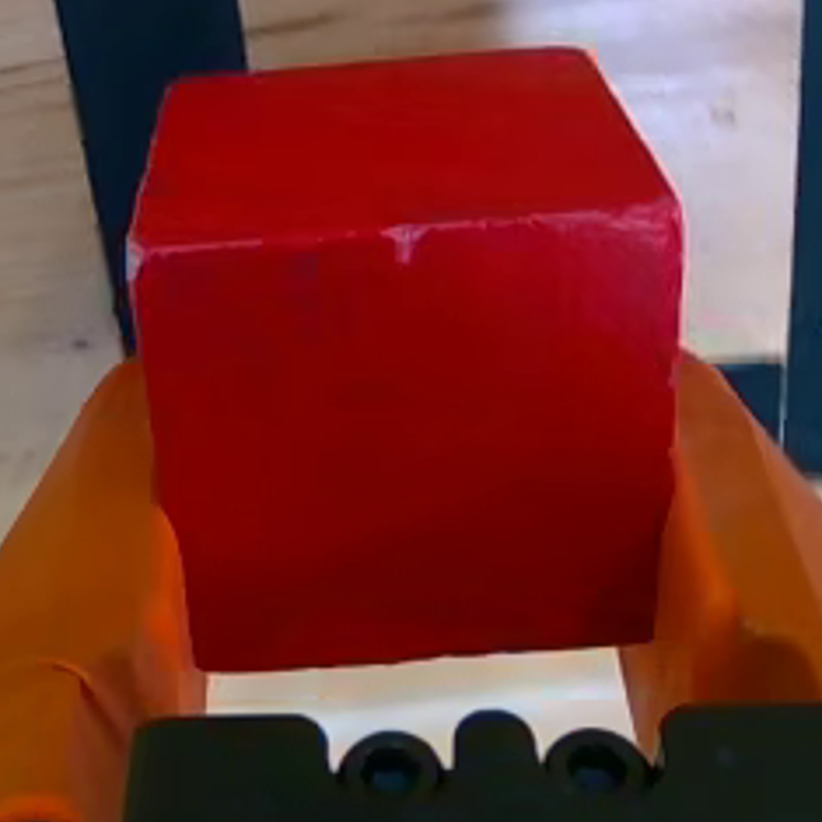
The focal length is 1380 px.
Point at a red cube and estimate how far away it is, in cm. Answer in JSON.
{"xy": [407, 271], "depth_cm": 10.2}
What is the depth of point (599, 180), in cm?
10.5
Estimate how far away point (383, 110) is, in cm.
12.2
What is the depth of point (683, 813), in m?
0.073
